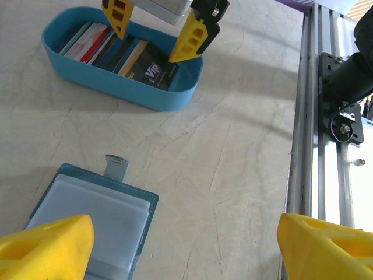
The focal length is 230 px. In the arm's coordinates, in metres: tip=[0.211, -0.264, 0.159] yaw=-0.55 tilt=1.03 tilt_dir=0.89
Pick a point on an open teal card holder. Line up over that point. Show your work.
Open teal card holder: pixel (94, 213)
Where the gripper would land: (151, 259)
Offset right in the picture ≈ -0.056 m
Offset up in the picture ≈ 0.036 m
Picture right, in the arm's axes = (cos(yaw), sin(yaw)) = (cos(-0.55), sin(-0.55)) = (0.853, -0.523)
Picture up, in the arm's axes = (-sin(yaw), cos(yaw)) = (0.523, 0.853)
Move = offset right · picture right + offset up · picture up = -0.056 · (0.853, -0.523) + 0.036 · (0.523, 0.853) = (-0.029, 0.060) m
New position = tip + move = (0.211, -0.264) + (-0.029, 0.060) = (0.182, -0.204) m
Distance to move = √((-0.029)² + 0.060²) = 0.067 m
Lined up to begin with (within 0.02 m)? 0.067 ≥ 0.02, so no
